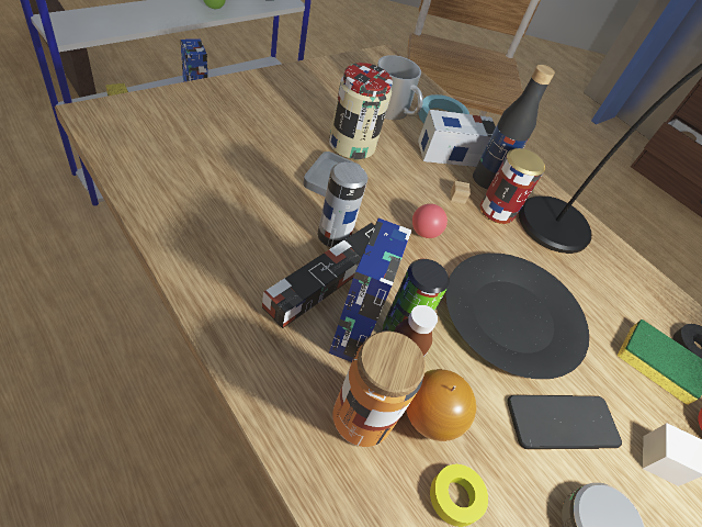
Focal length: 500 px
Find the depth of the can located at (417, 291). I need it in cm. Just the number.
59.9
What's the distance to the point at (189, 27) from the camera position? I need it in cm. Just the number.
149.6
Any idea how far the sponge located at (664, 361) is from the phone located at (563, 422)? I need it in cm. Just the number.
20.3
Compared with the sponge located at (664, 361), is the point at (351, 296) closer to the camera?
Yes.
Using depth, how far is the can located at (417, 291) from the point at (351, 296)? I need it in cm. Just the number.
8.6
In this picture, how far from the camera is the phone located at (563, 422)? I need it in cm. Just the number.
66.0
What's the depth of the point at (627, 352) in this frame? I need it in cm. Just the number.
74.1
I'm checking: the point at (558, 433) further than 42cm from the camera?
Yes.
